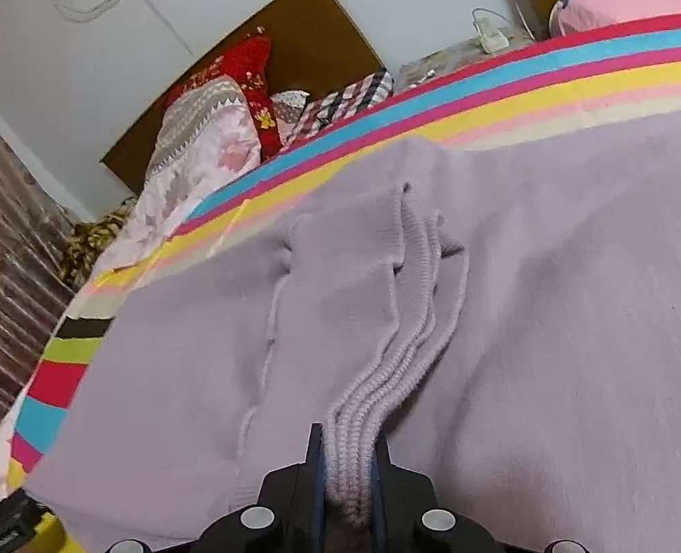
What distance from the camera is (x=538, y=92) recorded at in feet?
1.00

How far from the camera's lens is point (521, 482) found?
0.335 ft

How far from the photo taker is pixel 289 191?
43.6 centimetres

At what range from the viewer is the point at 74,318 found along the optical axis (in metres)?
0.61

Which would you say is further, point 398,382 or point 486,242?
point 486,242

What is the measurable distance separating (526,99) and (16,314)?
235.0cm

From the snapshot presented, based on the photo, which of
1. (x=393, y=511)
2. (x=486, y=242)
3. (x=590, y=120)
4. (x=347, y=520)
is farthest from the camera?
(x=590, y=120)

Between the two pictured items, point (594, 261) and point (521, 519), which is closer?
point (521, 519)

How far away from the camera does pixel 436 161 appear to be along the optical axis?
0.24m

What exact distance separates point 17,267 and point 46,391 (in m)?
1.91

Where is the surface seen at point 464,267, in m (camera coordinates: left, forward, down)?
(-0.053, 0.176, -0.004)

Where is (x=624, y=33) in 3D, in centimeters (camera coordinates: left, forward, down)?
(-29.3, 31.5, -27.1)

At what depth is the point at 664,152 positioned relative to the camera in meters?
0.16

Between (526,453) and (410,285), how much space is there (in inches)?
3.11

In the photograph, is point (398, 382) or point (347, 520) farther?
point (398, 382)

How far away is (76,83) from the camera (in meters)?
1.70

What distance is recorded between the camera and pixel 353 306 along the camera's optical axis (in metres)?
0.17

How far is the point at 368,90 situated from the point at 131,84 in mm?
1187

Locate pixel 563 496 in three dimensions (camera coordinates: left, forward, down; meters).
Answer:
(-0.061, 0.091, 0.058)

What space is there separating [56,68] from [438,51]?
1849 mm

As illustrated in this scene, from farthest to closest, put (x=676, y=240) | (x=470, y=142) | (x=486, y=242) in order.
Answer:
(x=470, y=142) > (x=486, y=242) > (x=676, y=240)

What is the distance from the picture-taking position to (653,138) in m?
0.17

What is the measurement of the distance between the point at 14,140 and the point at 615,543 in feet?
9.62
